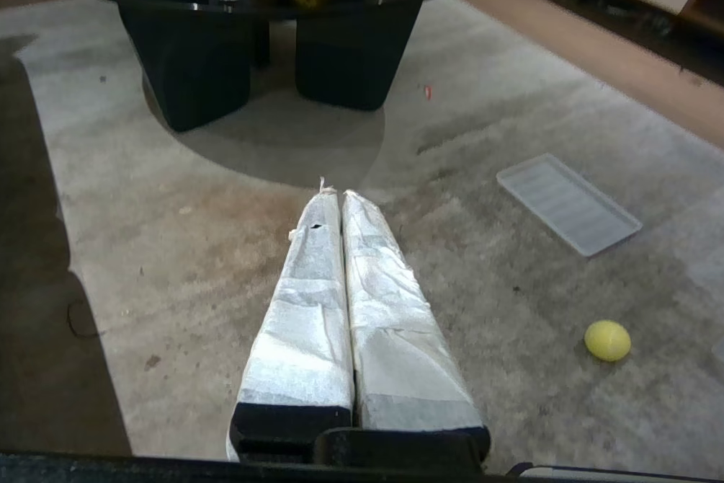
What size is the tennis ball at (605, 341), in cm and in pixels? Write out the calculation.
Physical size ≈ 6.6 cm
Endpoints: (593, 354), (622, 325)
Size in the image = √((622 - 593)² + (354 - 325)²) = 41 px
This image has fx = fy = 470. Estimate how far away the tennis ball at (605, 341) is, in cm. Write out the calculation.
Depth = focal length × physical size / size in the image = 470 × 6.6 / 41 = 75.7 cm
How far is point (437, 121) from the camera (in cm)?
123.7
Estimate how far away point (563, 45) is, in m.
1.546
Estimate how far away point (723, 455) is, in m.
0.704
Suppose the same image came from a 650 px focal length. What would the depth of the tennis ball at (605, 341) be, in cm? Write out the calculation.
Depth = focal length × physical size / size in the image = 650 × 6.6 / 41 = 104.6 cm
